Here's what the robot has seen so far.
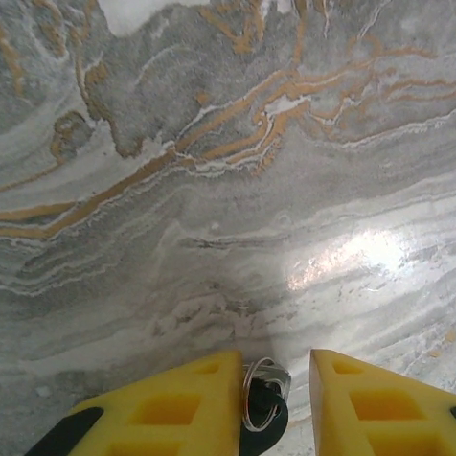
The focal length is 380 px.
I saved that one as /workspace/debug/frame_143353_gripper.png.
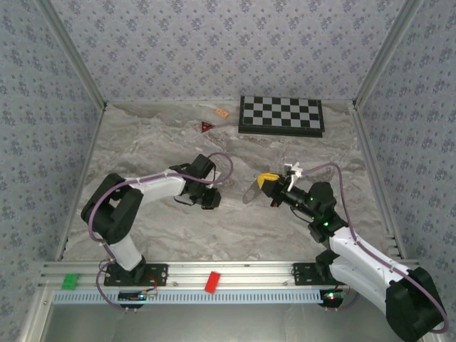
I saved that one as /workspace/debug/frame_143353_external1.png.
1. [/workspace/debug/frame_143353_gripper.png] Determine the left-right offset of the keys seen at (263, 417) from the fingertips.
0.3 cm to the left
